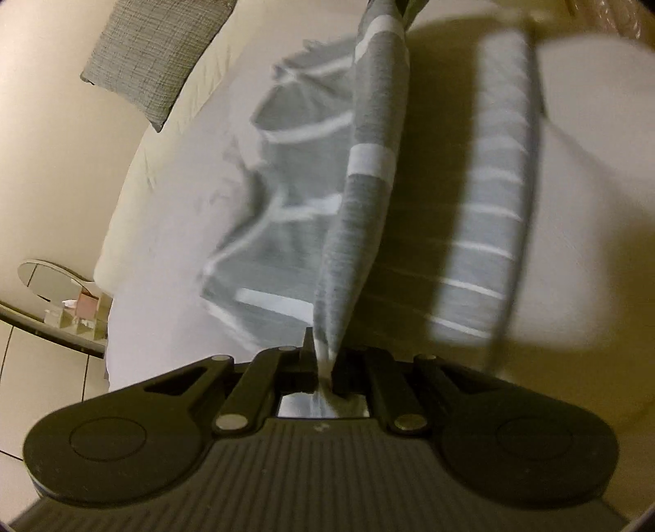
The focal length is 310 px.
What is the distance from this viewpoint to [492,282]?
12.8 cm

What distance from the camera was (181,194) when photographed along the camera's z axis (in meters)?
0.545

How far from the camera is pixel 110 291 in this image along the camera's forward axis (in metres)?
1.018

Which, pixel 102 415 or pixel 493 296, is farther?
pixel 493 296

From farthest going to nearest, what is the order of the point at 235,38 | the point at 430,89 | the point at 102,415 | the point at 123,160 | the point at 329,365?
1. the point at 123,160
2. the point at 235,38
3. the point at 430,89
4. the point at 329,365
5. the point at 102,415

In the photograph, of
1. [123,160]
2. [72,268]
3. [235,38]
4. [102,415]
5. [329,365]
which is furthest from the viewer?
[72,268]

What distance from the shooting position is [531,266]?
12.4 cm

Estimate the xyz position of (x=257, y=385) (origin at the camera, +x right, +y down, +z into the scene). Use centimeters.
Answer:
(-1.9, 3.1, 7.8)

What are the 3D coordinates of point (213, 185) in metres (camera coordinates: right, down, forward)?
(-0.173, -0.131, 0.435)

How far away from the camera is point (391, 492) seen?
4.3 centimetres

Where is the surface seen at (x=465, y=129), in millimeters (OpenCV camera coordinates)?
(80, -82, 151)

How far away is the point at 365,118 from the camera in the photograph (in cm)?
12.3

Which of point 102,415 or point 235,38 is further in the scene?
point 235,38

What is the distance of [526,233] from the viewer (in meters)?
0.129

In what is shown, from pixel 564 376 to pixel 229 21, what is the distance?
0.827 metres

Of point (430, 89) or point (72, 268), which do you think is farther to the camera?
point (72, 268)

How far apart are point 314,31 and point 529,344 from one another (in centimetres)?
39.8

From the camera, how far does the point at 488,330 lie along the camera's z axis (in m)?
0.127

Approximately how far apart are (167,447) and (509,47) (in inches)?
10.28

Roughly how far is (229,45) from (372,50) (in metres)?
0.635

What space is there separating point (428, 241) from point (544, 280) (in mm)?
64

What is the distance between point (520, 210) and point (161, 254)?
0.576 meters

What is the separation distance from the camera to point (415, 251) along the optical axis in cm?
15.8
